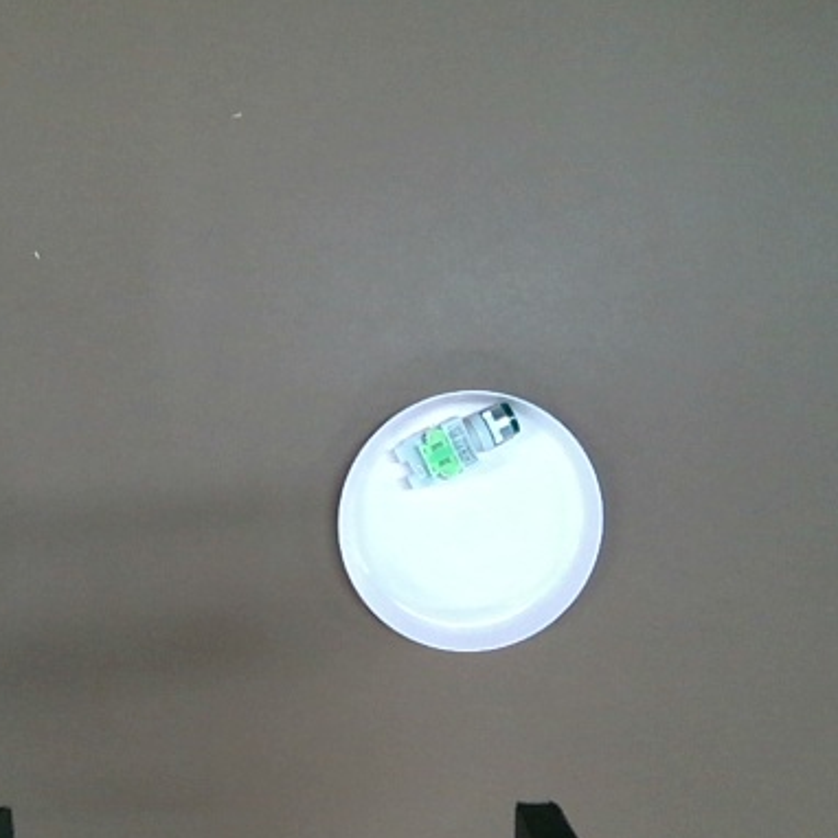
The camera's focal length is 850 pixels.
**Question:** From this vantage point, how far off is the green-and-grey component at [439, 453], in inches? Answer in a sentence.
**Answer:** Seen from the camera, the green-and-grey component at [439, 453] lies at a depth of 22.5 in.

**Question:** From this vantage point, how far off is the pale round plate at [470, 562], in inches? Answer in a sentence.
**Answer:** Seen from the camera, the pale round plate at [470, 562] lies at a depth of 24.0 in.

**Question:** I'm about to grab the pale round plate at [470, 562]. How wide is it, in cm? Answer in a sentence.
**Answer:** The span of the pale round plate at [470, 562] from edge to edge is 18.3 cm.

